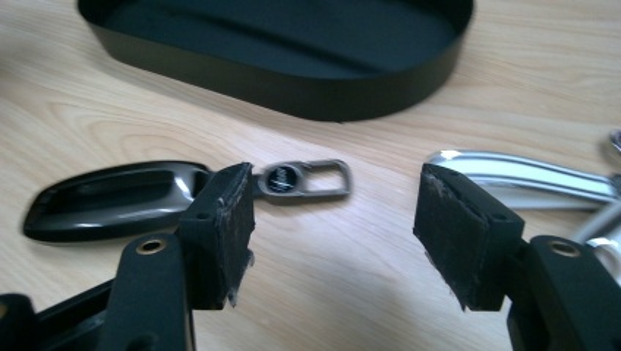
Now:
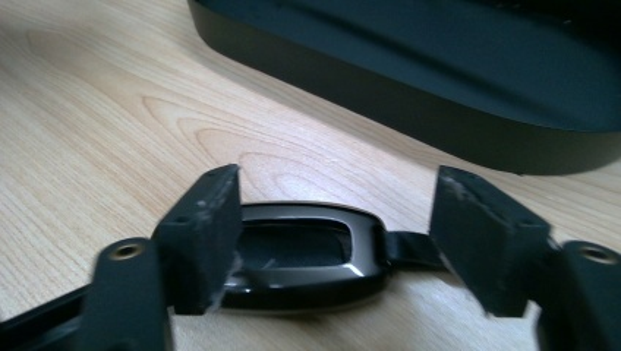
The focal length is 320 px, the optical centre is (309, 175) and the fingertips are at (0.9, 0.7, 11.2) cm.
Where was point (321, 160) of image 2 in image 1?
[184, 133]
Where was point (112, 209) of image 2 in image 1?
[13, 191]
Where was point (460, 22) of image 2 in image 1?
[324, 8]
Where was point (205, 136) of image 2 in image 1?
[97, 127]
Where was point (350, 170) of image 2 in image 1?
[206, 137]
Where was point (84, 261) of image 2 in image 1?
out of view
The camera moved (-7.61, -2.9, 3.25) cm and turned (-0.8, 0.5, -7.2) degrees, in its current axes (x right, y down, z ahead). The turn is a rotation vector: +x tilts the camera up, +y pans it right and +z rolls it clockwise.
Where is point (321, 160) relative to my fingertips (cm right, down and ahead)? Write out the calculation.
Match in image 1: (184, 133)
Lens distortion: small
Corrected for the turn = (184, 133) rotated by (0.8, -0.5, 7.2) degrees = (187, 113)
Disparity in x = 187 - 321 = -134 px
Pixels from centre = 187 - 309 = -122 px
Depth = (focal length × move right - pixels from centre × move ahead) / disparity = (320 × (-7.61) - (-122) × 3.25) / (-134) = (-2435.2 - (-396.5)) / (-134) = -2038.7 / (-134) = 15.2 cm
Right of the camera = (x - centre x) × depth / focal length = (321 - 309) × 15.2 / 320 = 0.6 cm
Down from the camera = (y - centre y) × depth / focal length = (160 - 175) × 15.2 / 320 = -0.7 cm
Offset = (right, down, depth) - fingertips = (0.6, -0.7, 15.2) - (0.9, 0.7, 11.2) = (-0.3, -1.4, 4.0) cm
Would closing now pinch that exact spot? no
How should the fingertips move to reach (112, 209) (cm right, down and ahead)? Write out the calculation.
Match in image 1: (13, 191)
Lens distortion: small
Corrected for the turn = (13, 191) rotated by (0.8, -0.5, 7.2) degrees = (8, 149)
Disparity in x = 8 - 112 = -104 px
Pixels from centre = 8 - 309 = -301 px
Depth = (focal length × move right - pixels from centre × move ahead) / disparity = (320 × (-7.61) - (-301) × 3.25) / (-104) = (-2435.2 - (-978.25)) / (-104) = -1456.95 / (-104) = 14.0 cm
Right of the camera ≈ -8.8 cm
Down from the camera ≈ 1.5 cm
Offset = (right, down, depth) - fingertips = (-8.8, 1.5, 14.0) - (0.9, 0.7, 11.2) = (-9.7, 0.8, 2.8) cm
Would closing now pinch that exact spot? no
